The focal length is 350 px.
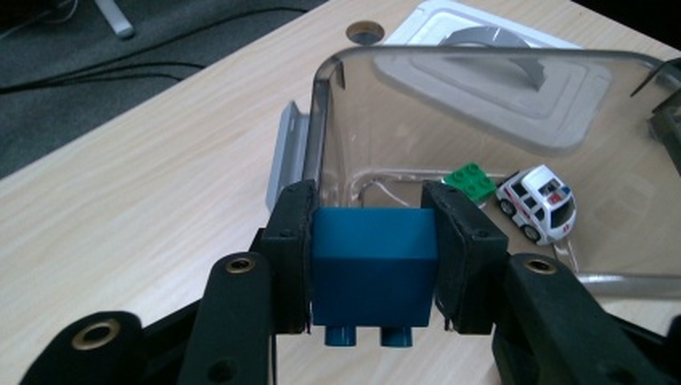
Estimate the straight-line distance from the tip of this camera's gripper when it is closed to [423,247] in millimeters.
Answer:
26

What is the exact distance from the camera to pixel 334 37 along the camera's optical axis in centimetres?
44.4

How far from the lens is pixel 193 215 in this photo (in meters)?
0.323

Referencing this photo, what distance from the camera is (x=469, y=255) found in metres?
0.075

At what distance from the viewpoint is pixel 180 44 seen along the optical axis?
1414 millimetres

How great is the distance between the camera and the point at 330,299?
0.308ft

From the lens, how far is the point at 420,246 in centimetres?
9.2

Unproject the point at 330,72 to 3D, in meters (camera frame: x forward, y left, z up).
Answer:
(0.230, 0.007, 0.079)

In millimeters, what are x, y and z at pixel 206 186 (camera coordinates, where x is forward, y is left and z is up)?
(338, 130, 6)

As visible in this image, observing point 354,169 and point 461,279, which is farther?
point 354,169

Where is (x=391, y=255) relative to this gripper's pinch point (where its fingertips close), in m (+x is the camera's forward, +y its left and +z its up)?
(-0.024, -0.003, -0.009)

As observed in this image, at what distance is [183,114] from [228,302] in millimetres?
373

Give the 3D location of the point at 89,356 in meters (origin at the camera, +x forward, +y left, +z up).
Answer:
(0.053, 0.038, -0.025)

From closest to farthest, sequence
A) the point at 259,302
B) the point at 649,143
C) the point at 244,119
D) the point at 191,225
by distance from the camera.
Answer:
the point at 259,302, the point at 649,143, the point at 191,225, the point at 244,119

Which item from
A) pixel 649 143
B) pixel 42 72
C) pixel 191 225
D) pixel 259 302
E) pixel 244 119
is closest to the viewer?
pixel 259 302

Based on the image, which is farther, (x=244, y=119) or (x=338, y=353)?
(x=244, y=119)

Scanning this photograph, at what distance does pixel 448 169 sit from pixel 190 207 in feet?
0.825

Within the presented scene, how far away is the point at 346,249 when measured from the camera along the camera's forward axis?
3.56 inches

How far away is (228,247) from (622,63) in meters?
0.325

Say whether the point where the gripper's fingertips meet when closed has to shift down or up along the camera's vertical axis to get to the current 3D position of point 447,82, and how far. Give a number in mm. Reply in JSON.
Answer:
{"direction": "up", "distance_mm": 89}

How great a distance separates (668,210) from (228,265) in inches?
12.31

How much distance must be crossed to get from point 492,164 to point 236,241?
0.834 ft

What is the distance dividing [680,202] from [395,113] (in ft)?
0.682

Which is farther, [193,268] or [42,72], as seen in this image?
[42,72]

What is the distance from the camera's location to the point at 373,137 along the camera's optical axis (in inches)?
12.26

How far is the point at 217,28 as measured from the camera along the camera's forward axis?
1462mm

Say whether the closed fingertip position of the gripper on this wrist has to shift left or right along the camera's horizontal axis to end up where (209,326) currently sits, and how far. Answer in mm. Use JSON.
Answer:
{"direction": "left", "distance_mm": 31}
